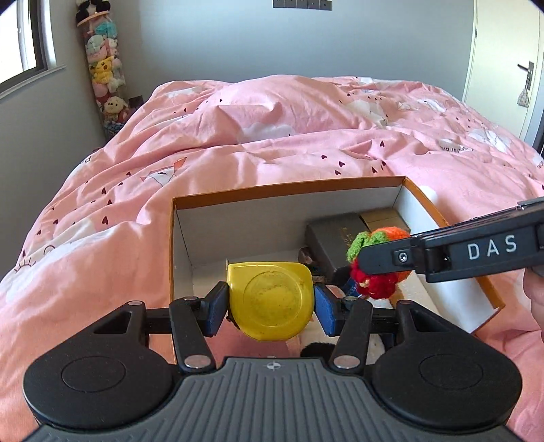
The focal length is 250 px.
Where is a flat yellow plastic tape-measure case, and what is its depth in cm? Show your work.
Location: (270, 301)
Edges: (269, 261), (272, 341)
Size in the image = √((272 − 269)² + (341 − 261)²) = 80 px
Actual size ≈ 4.4 cm
Distance = focal length × actual size ÷ size in the image = 250 × 4.4 ÷ 80 = 13.8 cm
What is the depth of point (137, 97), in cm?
164.8
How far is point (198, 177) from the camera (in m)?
0.388
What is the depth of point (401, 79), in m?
1.705
